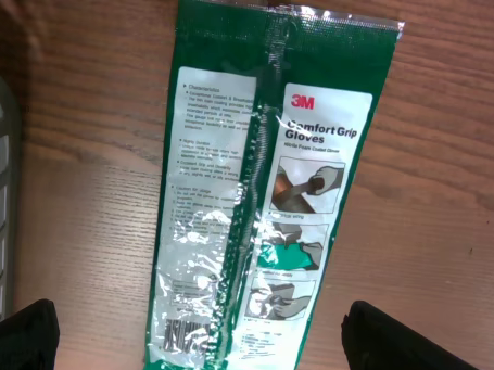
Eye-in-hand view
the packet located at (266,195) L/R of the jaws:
Right.
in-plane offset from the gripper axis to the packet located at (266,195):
5.0 cm to the right / 3.7 cm down.
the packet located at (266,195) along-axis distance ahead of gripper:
15.2 cm.
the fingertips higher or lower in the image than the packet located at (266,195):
Lower.
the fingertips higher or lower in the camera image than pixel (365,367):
Higher.
